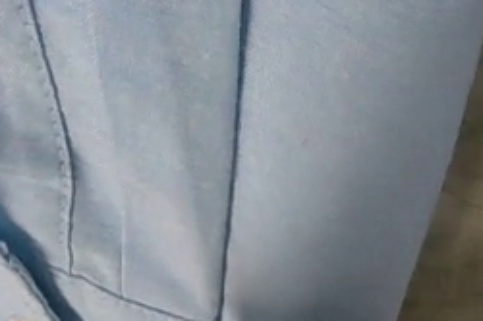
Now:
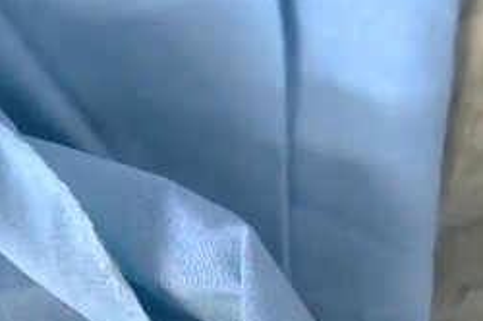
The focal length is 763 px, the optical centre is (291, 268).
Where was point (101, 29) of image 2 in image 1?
out of view
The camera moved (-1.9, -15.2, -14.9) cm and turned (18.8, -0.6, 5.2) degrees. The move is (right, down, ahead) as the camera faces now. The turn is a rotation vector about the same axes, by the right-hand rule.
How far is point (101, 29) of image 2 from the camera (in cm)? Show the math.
In image 1: out of view, so can't triangulate
Depth by eye ≈ 14.8 cm
